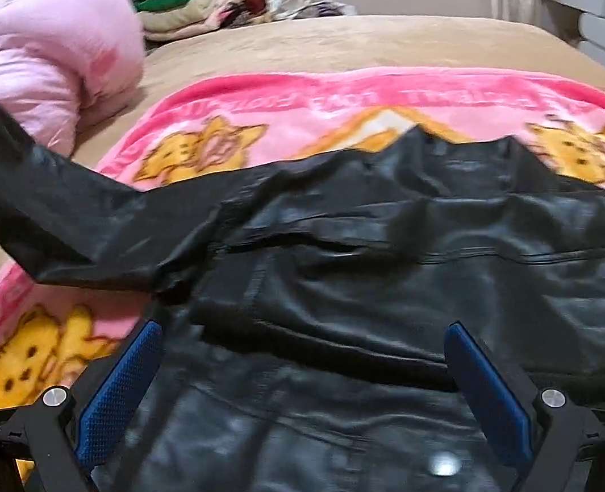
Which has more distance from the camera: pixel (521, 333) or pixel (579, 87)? pixel (579, 87)
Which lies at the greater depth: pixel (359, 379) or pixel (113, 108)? pixel (113, 108)
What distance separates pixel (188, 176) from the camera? 44.0 centimetres
